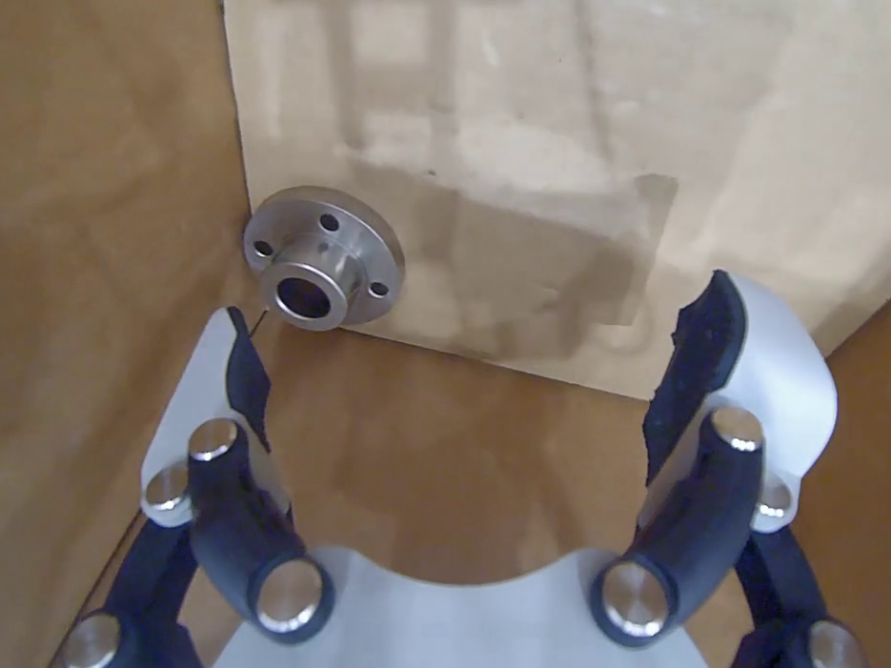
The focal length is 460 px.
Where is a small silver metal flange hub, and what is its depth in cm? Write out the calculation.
Location: (324, 267)
Opposite edges: (260, 284), (390, 228)
Span in pixels = sqrt((390 - 260)**2 + (284 - 228)**2) = 142 px
Actual span ~ 4.8 cm
Distance from the camera = focal length * actual span / span in pixels = 460 * 4.8 / 142 = 15.5 cm
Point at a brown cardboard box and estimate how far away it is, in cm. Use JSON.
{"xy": [554, 37], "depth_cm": 10.8}
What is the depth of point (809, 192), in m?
0.12
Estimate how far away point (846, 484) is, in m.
0.14
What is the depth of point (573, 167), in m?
0.13
